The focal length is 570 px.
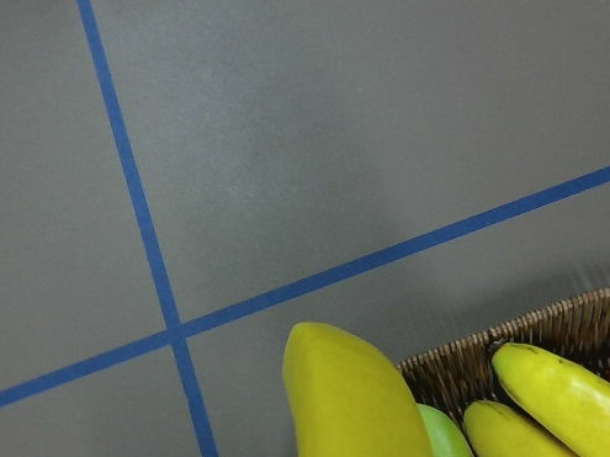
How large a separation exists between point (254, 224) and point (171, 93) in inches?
4.96

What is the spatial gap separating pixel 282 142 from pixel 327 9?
0.12 m

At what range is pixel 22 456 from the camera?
0.37m

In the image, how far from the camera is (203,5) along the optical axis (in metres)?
0.46

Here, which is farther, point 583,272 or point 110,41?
point 110,41

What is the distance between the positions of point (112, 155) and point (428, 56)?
0.807 ft

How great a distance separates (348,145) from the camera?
16.19 inches

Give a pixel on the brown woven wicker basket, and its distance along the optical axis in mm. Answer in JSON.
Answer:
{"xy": [563, 324], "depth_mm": 328}

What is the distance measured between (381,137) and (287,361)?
0.25m

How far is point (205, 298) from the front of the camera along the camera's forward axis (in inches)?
15.22

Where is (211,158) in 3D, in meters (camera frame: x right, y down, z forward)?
(-0.068, -0.051, 0.418)

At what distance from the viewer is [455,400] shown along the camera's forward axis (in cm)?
33.8

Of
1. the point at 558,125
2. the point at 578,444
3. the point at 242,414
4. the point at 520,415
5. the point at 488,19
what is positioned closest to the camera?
the point at 578,444

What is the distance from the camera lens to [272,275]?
1.269 ft

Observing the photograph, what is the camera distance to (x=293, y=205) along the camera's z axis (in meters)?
0.40

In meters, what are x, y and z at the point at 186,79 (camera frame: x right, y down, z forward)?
(-0.090, -0.114, 0.440)

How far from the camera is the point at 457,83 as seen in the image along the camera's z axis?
0.42 meters

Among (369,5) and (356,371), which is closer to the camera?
(356,371)
